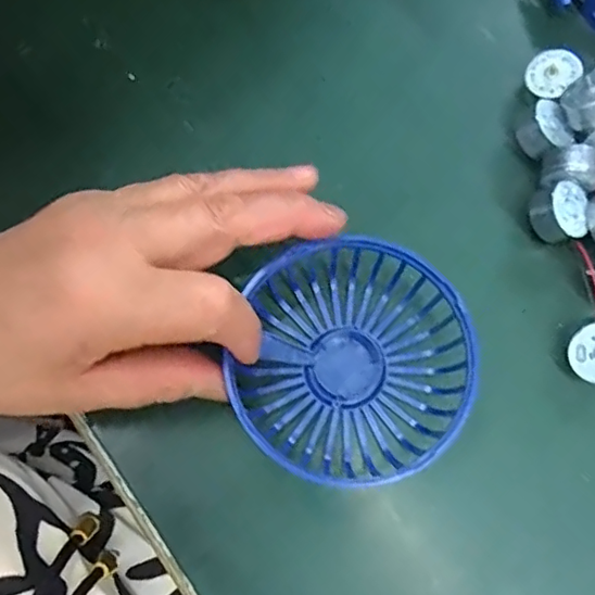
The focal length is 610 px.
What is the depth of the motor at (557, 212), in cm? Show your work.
Opposite edges: (557, 181), (557, 243)
True size ≈ 2.6 cm
Size in pixels = 243 − 181 = 62 px
Depth = focal length × true size / size in pixels = 610 × 2.6 / 62 = 25.6 cm
